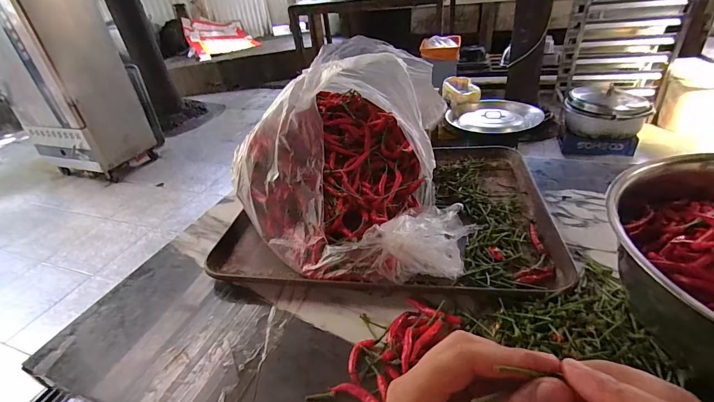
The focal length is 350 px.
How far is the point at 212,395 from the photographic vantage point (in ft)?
1.08

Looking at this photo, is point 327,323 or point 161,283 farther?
point 161,283

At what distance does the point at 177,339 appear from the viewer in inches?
15.02

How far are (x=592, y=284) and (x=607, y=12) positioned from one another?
2425mm

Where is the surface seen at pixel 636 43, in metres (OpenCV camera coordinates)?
(1.746, -0.983, 2.178)

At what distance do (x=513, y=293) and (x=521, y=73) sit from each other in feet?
7.20

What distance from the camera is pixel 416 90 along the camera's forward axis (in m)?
0.43

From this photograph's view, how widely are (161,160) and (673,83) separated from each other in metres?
3.28

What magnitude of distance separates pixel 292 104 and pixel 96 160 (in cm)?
237.3

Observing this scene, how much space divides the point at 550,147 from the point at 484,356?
231.8 cm

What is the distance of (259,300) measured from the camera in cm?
41.9

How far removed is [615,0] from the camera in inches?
80.23

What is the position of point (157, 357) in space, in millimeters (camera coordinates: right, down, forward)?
(-209, 164, 365)

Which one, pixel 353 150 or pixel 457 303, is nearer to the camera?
pixel 457 303

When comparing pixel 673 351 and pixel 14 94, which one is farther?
pixel 14 94

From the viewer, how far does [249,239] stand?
51.2 cm

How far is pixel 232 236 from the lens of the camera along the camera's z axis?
0.51m

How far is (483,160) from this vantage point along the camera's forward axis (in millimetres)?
621

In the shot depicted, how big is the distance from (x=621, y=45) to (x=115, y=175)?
3.42 m

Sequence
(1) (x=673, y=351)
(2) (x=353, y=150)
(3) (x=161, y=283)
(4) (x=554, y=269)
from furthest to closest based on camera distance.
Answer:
1. (2) (x=353, y=150)
2. (3) (x=161, y=283)
3. (4) (x=554, y=269)
4. (1) (x=673, y=351)

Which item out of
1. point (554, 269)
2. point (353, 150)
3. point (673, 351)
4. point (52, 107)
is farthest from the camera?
point (52, 107)

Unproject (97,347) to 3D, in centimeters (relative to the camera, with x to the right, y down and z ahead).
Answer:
(-28.8, 16.3, 38.7)

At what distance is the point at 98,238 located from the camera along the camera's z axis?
1.92 meters
